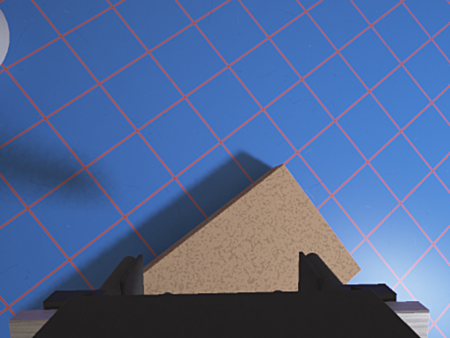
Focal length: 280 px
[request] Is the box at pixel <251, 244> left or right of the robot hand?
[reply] right
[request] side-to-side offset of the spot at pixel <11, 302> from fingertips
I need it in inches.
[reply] left: 5.6
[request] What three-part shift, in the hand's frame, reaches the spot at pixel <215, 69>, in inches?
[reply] left: 0.1, up: 4.9 and forward: 4.5
